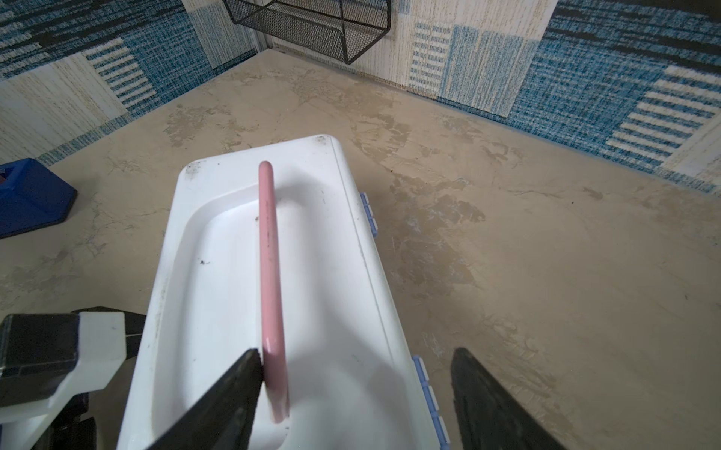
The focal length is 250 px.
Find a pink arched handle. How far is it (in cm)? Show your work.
Pixel: (269, 253)
Edges: (261, 162), (278, 422)
Apparent span = √((278 − 261)² + (422 − 162)²) = 261 px
True span ≈ 11.9 cm
Depth = focal length × true span ÷ apparent span = 250 × 11.9 ÷ 261 = 11.4 cm
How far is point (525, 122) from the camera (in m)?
0.430
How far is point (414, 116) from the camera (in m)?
0.446
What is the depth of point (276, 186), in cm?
19.1
